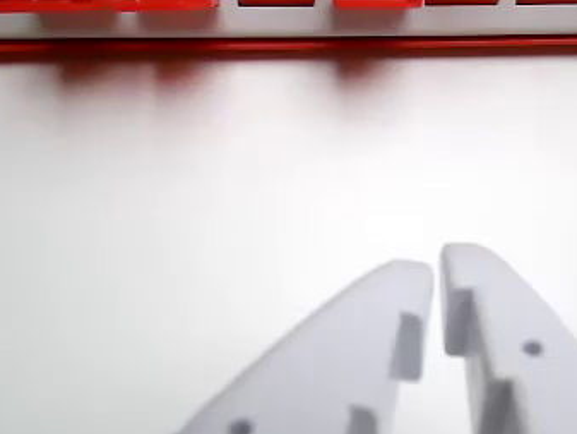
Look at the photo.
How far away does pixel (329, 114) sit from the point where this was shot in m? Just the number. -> 0.208
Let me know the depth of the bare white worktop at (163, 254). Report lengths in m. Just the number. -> 0.198
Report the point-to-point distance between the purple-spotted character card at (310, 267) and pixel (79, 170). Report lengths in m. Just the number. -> Purple-spotted character card not visible
